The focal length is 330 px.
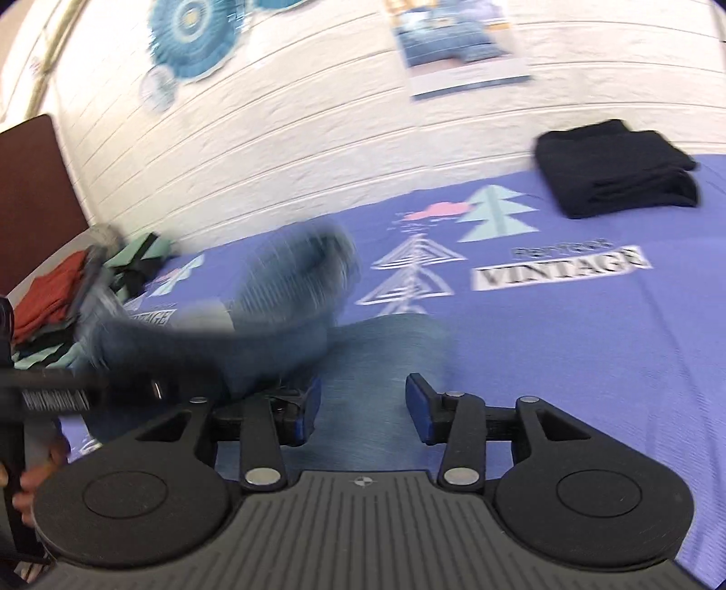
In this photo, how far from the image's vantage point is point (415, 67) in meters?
0.456

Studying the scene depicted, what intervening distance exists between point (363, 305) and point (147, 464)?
26.9cm

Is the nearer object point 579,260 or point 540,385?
point 540,385

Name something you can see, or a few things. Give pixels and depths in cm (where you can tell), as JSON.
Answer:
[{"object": "white brick wall", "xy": [318, 135], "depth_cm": 57.4}, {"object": "folded black garment", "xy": [617, 167], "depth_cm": 29.9}, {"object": "jeans", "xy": [295, 276]}]

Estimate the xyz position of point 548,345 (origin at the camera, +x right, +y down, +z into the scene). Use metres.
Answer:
(0.123, 0.032, 0.203)

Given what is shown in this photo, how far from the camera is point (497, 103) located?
17.98 inches

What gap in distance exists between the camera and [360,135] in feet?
1.820

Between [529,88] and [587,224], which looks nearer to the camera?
[587,224]

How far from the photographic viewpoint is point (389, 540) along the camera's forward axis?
0.042 meters

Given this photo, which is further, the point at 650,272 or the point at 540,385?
the point at 650,272

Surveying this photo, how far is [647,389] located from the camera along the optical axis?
14.1 centimetres

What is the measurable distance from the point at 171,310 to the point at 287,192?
0.331 meters

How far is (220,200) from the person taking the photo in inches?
28.09

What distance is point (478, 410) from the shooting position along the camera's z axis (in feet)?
0.279

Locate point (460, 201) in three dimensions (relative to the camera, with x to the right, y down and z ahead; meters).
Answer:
(0.131, -0.131, 0.439)

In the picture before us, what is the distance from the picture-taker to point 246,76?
52.7 cm

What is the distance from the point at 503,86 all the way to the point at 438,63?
4.37 inches

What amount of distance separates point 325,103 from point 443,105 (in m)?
0.206
